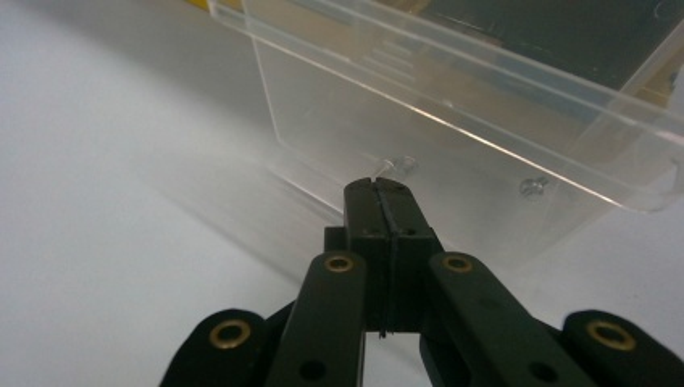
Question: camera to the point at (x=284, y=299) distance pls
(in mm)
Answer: roughly 145 millimeters

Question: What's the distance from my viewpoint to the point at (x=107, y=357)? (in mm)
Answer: roughly 131 millimeters

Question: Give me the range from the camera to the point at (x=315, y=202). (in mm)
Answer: roughly 171 millimeters

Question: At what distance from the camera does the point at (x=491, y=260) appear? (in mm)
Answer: roughly 155 millimeters

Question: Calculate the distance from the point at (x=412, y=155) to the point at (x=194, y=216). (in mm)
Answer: roughly 113 millimeters

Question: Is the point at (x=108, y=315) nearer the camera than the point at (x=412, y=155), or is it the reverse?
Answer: the point at (x=108, y=315)

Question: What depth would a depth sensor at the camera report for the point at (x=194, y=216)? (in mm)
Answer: roughly 165 millimeters

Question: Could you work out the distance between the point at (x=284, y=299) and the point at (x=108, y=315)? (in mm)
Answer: roughly 70 millimeters

